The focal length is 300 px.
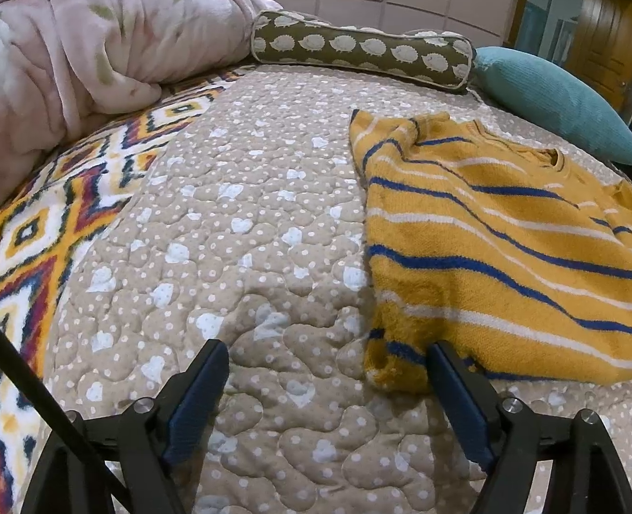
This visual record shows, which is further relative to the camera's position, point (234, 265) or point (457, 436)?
point (234, 265)

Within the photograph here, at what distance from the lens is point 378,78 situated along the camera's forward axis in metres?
0.439

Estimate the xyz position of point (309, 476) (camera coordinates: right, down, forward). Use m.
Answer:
(-0.003, 0.075, 0.081)

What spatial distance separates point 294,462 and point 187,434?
0.040 metres

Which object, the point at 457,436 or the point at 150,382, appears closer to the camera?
the point at 457,436

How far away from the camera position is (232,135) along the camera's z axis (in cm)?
23.9

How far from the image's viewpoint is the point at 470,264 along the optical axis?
0.105 meters

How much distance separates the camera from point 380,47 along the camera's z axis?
397 mm

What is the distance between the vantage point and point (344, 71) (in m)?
0.448

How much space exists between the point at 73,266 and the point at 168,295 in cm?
8.4

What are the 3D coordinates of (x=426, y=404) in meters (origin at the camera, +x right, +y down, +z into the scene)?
(0.044, 0.059, 0.103)

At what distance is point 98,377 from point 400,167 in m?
0.184

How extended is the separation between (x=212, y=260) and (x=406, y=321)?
9.7 cm

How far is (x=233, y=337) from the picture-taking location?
118 millimetres

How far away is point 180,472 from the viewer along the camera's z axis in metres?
0.076

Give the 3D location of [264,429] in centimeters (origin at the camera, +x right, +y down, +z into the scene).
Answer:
(-1.9, 6.2, 9.2)

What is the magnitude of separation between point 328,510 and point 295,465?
0.80 inches

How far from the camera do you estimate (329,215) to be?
175 mm

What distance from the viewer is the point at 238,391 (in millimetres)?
102

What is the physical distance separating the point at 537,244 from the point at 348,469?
155 millimetres

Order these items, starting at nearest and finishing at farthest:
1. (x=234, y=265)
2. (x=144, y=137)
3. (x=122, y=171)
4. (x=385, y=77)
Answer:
(x=234, y=265) < (x=122, y=171) < (x=144, y=137) < (x=385, y=77)

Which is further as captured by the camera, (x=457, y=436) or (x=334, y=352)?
(x=334, y=352)

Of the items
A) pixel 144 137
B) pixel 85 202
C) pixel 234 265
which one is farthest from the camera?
pixel 144 137
